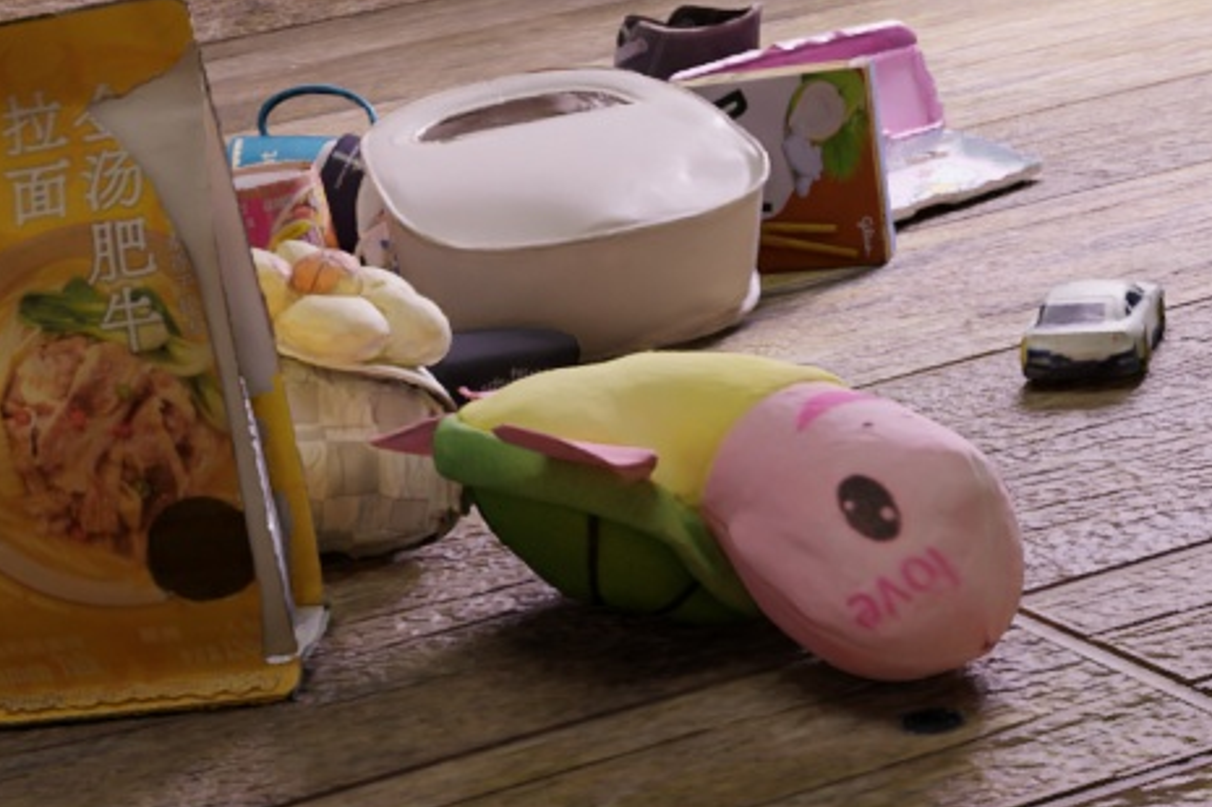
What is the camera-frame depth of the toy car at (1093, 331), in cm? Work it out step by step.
Edge pixels: (1024, 333), (1165, 333)
Physical size across the view ≈ 5.7 cm
Size in pixels = 1165 - 1024 = 141 px
Focal length ≈ 2400 px
Distance from the camera = focal length × physical size / size in pixels = 2400 × 5.7 / 141 = 97.0 cm
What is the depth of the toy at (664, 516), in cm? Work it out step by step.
Edge pixels: (379, 438), (1018, 607)
Physical size across the view ≈ 20.6 cm
Size in pixels = √((1018 - 379)² + (607 - 438)²) = 661 px
Distance from the camera = focal length × physical size / size in pixels = 2400 × 20.6 / 661 = 74.8 cm
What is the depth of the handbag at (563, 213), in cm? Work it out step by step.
Edge pixels: (357, 211), (762, 211)
Physical size across the view ≈ 19.8 cm
Size in pixels = 762 - 357 = 405 px
Distance from the camera = focal length × physical size / size in pixels = 2400 × 19.8 / 405 = 117.3 cm
